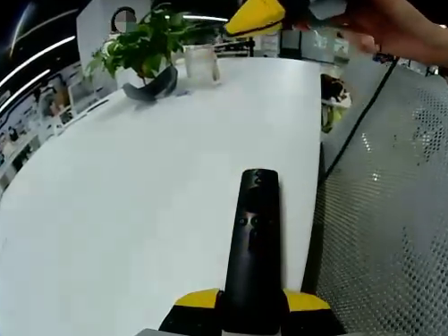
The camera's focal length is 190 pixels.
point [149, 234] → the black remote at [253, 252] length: 4.2 inches
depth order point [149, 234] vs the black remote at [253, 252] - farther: point [149, 234]
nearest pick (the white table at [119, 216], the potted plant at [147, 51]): the white table
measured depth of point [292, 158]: 8.8 inches
